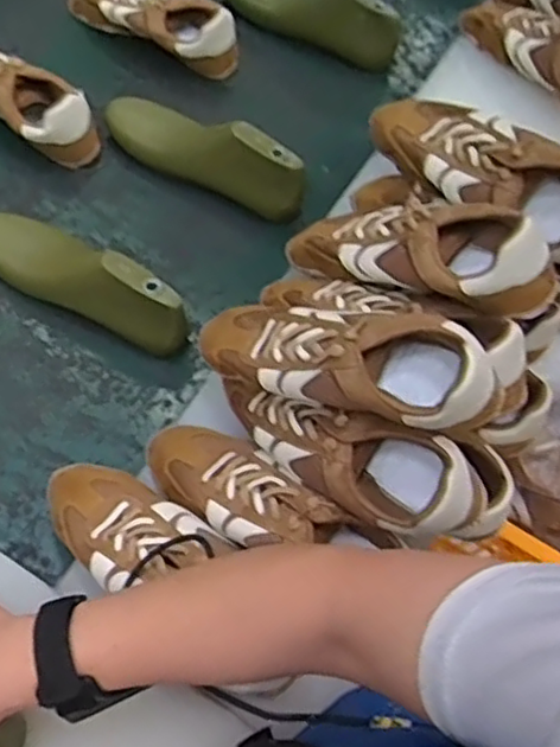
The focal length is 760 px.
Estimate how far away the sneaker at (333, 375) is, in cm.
59.6
